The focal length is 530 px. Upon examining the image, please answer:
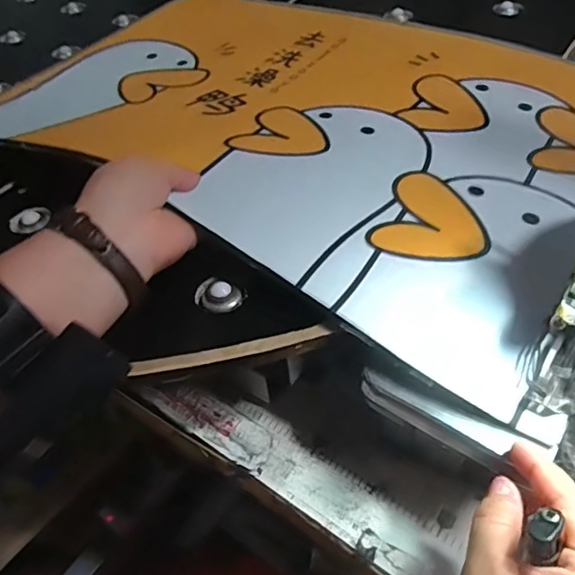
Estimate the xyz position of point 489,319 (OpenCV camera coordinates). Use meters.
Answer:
(0.120, 0.019, 0.320)

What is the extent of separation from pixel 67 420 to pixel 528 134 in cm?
39.9

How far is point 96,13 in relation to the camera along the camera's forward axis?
733mm

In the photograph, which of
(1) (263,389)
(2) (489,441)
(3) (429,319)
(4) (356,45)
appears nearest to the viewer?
(2) (489,441)

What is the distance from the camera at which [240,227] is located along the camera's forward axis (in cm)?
34.5

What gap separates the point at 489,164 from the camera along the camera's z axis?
415 millimetres

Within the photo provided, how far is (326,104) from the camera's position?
0.483m

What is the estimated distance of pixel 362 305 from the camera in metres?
0.317

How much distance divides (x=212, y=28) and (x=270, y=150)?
0.905 ft

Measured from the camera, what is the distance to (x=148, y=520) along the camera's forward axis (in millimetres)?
1002

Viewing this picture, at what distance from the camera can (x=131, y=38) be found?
0.630m

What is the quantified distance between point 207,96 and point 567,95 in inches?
12.49

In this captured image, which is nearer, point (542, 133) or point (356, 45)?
point (542, 133)

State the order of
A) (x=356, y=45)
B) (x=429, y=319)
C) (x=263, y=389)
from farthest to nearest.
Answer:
(x=356, y=45)
(x=263, y=389)
(x=429, y=319)

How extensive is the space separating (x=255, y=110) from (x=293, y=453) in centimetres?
29.4

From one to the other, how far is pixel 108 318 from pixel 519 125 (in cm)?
35.7

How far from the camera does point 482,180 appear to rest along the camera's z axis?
15.73 inches

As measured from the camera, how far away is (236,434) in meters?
0.398

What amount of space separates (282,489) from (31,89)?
1.527 ft

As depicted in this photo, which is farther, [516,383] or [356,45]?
[356,45]

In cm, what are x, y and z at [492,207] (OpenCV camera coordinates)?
(14.3, -5.5, 38.0)

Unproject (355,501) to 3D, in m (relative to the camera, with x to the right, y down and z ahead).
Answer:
(0.047, 0.148, 0.359)

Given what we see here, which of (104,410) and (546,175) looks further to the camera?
(104,410)
